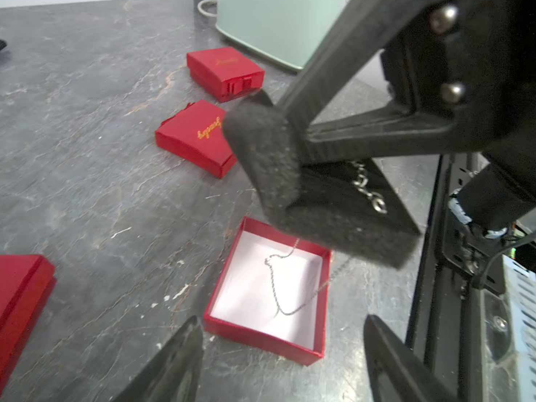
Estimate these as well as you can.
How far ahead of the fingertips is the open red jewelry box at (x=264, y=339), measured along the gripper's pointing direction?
Around 0.043 m forward.
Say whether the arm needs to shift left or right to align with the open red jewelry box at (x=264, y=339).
Left!
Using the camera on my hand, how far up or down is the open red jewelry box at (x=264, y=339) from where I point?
Target offset 0.076 m down.
